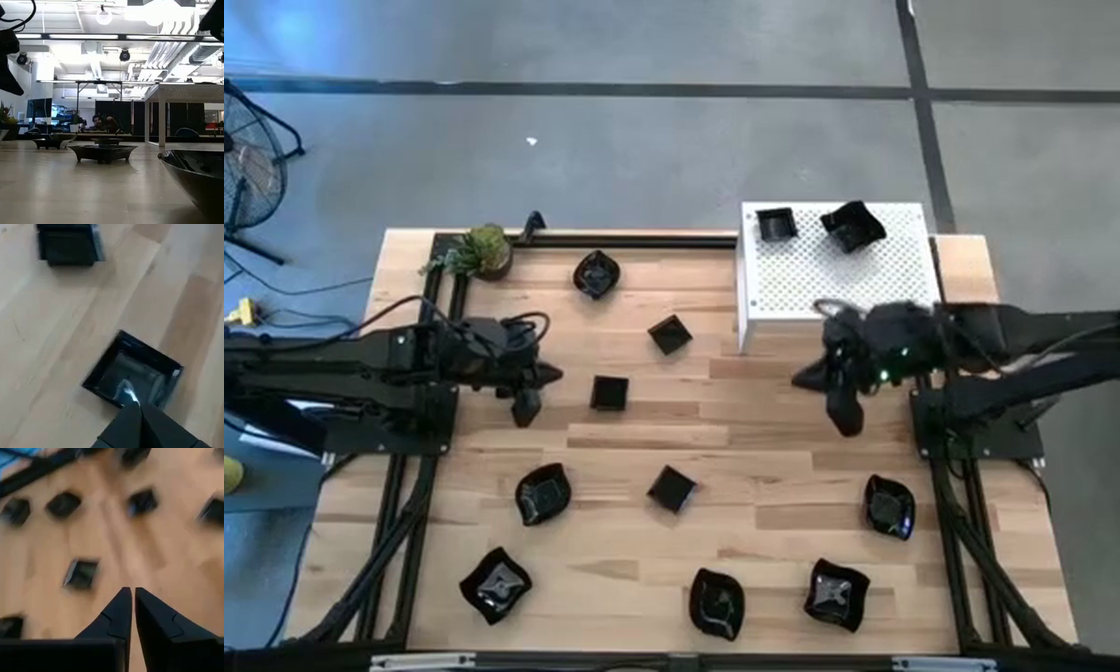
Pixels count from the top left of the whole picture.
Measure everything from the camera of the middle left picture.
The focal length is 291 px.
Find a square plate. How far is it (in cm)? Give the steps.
Location: (133, 372)
Edge pixels: (101, 357), (169, 397)
Span in the image = √((169 − 101)² + (397 − 357)²) = 79 px
Real span ≈ 6.2 cm
Depth = focal length × real span / span in the image = 291 × 6.2 / 79 = 22.8 cm
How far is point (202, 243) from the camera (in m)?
0.343
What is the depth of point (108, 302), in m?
0.272
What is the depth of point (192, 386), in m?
0.248
